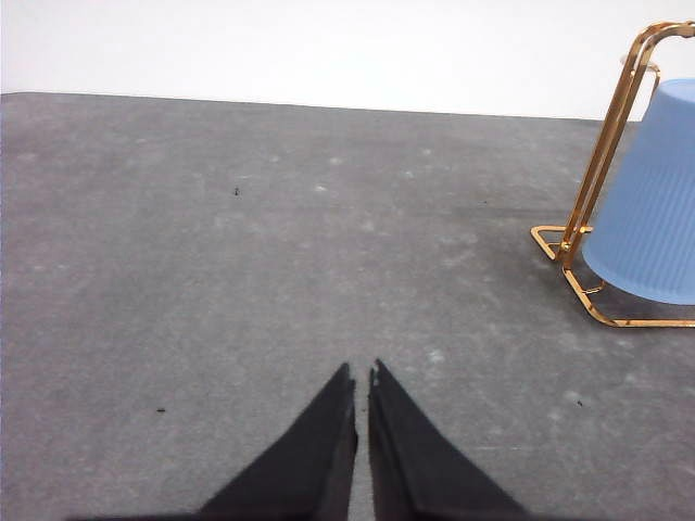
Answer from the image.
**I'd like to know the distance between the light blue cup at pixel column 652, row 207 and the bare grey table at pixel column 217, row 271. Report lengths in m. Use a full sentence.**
The segment joining the light blue cup at pixel column 652, row 207 and the bare grey table at pixel column 217, row 271 has a length of 0.273 m.

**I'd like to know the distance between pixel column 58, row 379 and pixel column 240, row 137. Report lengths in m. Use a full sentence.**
The segment joining pixel column 58, row 379 and pixel column 240, row 137 has a length of 0.374 m.

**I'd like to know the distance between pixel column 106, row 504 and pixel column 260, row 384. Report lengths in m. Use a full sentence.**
The segment joining pixel column 106, row 504 and pixel column 260, row 384 has a length of 0.085 m.

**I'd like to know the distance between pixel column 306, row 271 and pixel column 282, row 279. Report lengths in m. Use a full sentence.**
The segment joining pixel column 306, row 271 and pixel column 282, row 279 has a length of 0.019 m.

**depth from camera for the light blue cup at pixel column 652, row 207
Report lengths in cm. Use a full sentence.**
Looking through the camera, the light blue cup at pixel column 652, row 207 is about 27.4 cm away.

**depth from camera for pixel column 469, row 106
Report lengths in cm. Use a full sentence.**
The camera sees pixel column 469, row 106 at a depth of 69.8 cm.

